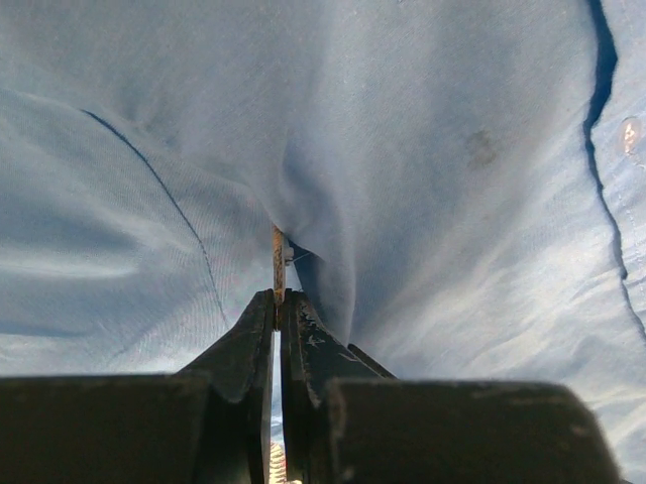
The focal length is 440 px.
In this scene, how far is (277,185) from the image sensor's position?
14.6cm

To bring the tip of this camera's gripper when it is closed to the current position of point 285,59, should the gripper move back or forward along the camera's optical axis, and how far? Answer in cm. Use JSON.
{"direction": "back", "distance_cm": 2.0}

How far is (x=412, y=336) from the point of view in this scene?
19.7cm

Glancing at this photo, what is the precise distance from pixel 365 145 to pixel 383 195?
0.066 feet

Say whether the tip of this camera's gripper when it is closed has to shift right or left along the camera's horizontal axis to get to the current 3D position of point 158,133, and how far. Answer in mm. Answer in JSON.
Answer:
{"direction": "left", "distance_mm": 37}

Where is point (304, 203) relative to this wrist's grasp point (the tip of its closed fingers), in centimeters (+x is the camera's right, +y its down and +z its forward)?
(0.7, -3.4, 0.2)

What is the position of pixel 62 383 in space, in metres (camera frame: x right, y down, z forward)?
(-0.020, 0.011, 0.031)

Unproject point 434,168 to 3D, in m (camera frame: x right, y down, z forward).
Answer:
(0.039, -0.026, 0.158)

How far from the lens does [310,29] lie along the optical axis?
0.125 metres

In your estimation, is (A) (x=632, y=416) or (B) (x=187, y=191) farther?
(A) (x=632, y=416)

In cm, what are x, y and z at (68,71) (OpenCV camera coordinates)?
(-7.4, -4.9, 11.9)

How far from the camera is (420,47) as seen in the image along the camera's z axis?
0.444 ft

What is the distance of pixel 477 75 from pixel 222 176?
0.090 m

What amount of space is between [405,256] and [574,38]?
9.0 cm

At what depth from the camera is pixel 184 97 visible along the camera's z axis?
12.8 cm

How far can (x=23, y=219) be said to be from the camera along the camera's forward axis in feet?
0.466

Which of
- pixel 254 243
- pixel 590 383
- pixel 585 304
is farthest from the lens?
pixel 590 383

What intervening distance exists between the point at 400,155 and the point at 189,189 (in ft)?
0.240

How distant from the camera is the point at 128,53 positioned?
120 mm

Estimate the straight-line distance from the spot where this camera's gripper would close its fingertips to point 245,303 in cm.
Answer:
2.7

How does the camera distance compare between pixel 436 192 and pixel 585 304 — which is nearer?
pixel 436 192

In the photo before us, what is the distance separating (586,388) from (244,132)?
214 mm

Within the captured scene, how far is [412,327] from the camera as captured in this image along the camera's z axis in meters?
0.194

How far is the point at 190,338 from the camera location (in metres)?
0.176

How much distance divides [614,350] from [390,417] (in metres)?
0.234

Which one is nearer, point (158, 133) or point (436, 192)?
point (158, 133)

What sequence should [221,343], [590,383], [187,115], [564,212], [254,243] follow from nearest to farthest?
1. [221,343]
2. [187,115]
3. [254,243]
4. [564,212]
5. [590,383]
